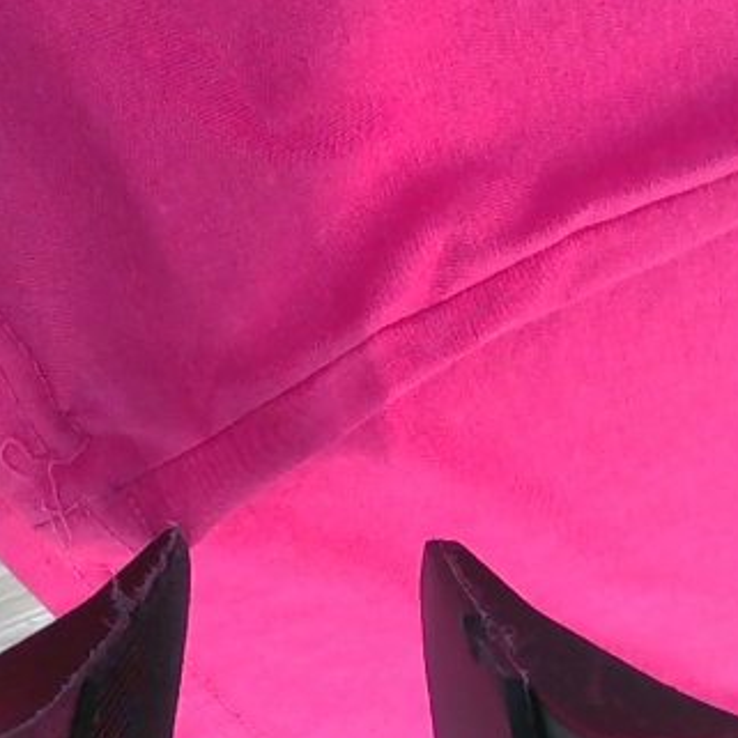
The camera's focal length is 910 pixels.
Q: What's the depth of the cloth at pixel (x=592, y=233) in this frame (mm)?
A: 153mm.
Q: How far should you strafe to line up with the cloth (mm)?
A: Right by 48mm.
